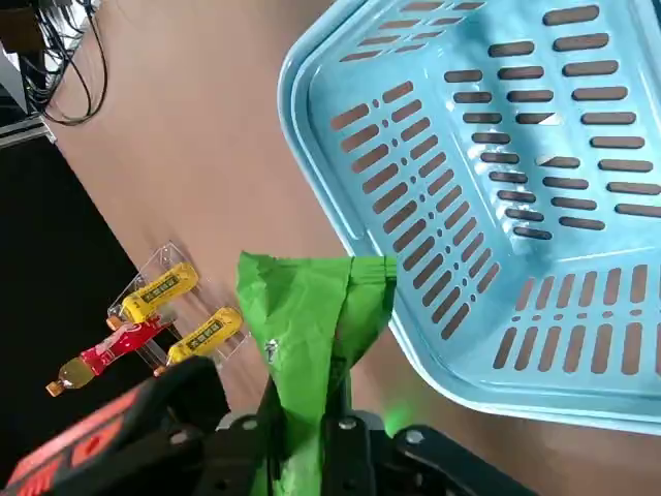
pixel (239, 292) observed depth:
14.3cm
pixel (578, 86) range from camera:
32.9cm
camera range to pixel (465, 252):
40.6cm
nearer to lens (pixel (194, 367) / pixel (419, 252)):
pixel (194, 367)
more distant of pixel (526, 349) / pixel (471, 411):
pixel (471, 411)
